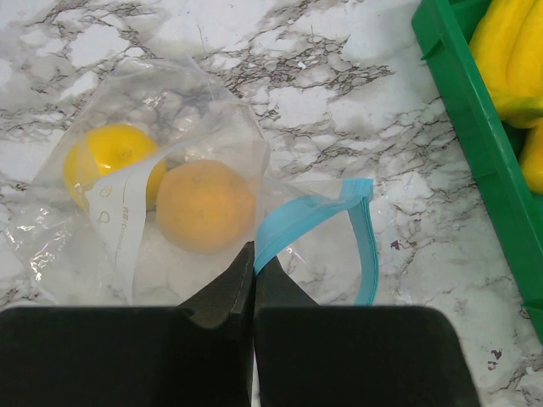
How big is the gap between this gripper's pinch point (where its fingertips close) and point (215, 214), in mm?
92

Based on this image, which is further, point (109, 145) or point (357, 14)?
point (357, 14)

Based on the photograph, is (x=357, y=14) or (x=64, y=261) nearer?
(x=64, y=261)

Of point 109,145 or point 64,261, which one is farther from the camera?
point 64,261

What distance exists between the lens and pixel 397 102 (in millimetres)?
325

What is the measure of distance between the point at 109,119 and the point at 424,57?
0.308 meters

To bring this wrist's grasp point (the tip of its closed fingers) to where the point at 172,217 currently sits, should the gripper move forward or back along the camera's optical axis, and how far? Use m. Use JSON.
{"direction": "forward", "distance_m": 0.085}

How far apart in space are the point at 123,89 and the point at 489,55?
339 mm

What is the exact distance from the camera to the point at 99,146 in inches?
9.89

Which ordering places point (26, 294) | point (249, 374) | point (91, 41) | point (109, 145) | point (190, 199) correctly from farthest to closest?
point (91, 41)
point (26, 294)
point (109, 145)
point (190, 199)
point (249, 374)

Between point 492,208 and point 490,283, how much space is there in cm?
7.2

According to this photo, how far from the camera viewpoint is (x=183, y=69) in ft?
1.058

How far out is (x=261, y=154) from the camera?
1.013 feet

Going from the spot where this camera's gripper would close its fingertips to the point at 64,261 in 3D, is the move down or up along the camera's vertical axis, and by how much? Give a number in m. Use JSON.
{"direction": "down", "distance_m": 0.031}

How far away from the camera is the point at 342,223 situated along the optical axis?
1.022ft

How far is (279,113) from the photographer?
32.1 cm

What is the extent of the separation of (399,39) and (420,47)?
2.3cm

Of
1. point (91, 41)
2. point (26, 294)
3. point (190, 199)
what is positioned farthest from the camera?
point (91, 41)

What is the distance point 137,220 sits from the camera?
212mm

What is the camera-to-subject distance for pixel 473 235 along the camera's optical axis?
12.38 inches

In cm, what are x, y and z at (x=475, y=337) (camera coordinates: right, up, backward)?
(18.7, -12.1, -30.5)

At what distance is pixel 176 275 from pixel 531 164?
1.069 feet

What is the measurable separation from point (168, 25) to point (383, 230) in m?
0.291

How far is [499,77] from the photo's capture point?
28.8cm

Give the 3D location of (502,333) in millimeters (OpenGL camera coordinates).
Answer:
(213, -118, -306)

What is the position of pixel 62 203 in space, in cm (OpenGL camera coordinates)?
(-19.8, 0.4, -30.7)

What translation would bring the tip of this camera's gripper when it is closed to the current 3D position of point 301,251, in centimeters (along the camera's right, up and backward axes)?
(3.2, -2.2, -16.0)
